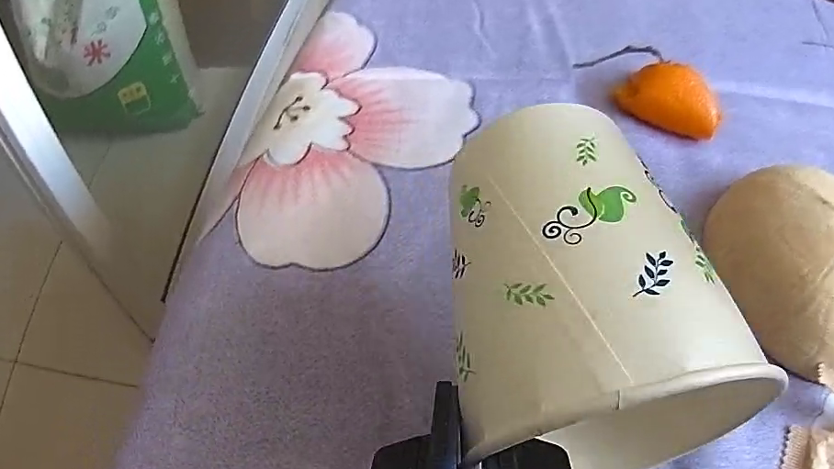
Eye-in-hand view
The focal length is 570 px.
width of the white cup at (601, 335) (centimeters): 6
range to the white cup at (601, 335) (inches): 4
